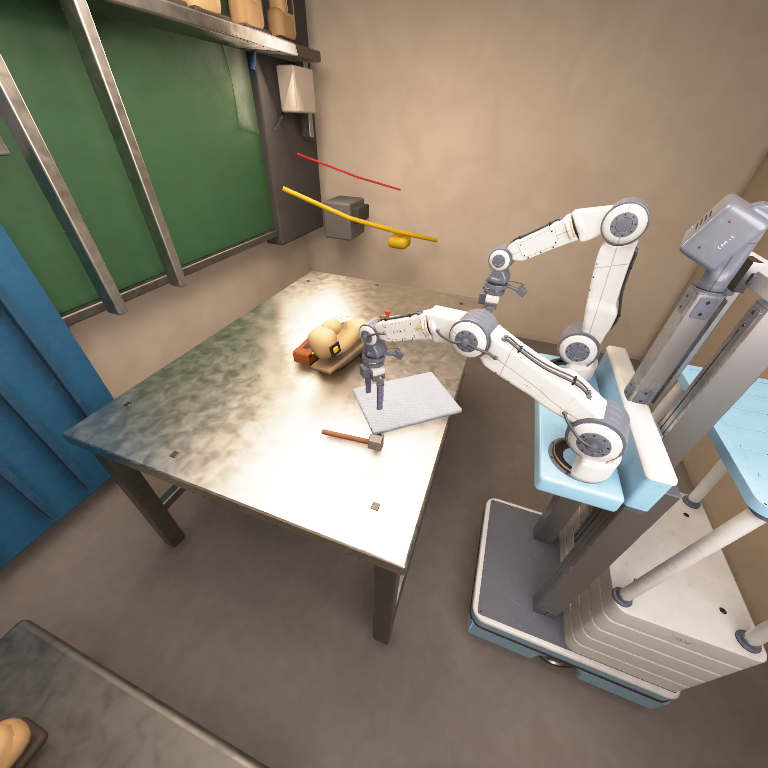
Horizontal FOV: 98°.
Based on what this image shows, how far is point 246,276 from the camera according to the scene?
2810mm

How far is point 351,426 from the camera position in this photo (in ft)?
3.887

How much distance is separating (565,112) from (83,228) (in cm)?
291.5

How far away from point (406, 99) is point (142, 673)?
12.140 feet

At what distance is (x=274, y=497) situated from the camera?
0.957m

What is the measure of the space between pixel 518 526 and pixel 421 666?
69.8cm

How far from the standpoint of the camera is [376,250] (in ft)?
10.885

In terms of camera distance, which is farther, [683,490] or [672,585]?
[683,490]

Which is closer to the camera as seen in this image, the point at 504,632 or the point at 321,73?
the point at 504,632

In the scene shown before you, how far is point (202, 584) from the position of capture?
4.959 feet

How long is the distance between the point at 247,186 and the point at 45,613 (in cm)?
260.4

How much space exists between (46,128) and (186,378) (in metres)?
1.123

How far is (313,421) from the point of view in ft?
3.934

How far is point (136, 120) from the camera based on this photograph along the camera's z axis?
1.601m

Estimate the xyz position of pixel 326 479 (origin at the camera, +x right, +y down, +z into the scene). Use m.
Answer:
(-0.176, 0.292, 1.009)

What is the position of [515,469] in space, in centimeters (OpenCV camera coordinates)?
(82.0, 53.3, 206.0)

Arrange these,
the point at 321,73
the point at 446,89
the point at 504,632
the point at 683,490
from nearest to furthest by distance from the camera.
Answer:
the point at 504,632 < the point at 683,490 < the point at 446,89 < the point at 321,73

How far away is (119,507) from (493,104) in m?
3.541

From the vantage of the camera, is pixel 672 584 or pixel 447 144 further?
pixel 447 144

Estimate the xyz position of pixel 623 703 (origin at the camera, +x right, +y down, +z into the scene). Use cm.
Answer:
(89.7, 119.7, 123.7)

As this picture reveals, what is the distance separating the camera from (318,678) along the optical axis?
1.269m

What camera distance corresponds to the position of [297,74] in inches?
88.97

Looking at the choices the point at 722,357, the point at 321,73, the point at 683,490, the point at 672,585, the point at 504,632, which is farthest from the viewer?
the point at 321,73
